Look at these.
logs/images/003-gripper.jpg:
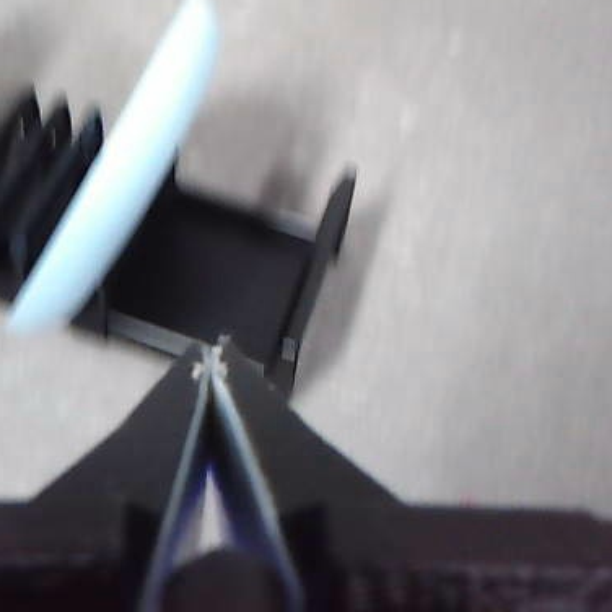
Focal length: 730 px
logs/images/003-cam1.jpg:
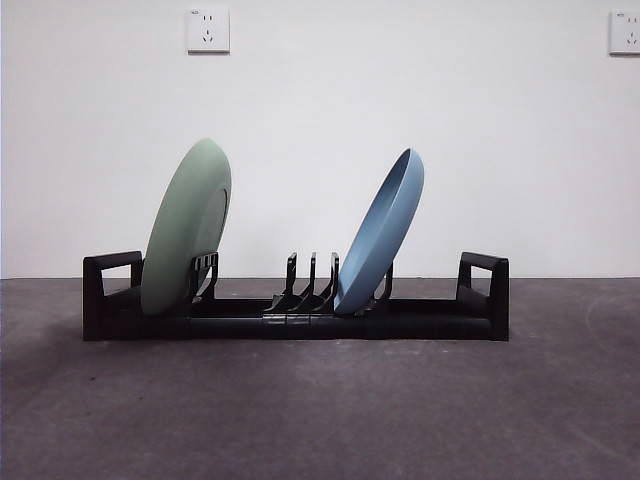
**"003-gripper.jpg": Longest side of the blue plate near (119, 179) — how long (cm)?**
17.3

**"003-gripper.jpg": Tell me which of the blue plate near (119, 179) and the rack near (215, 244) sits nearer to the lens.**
blue plate

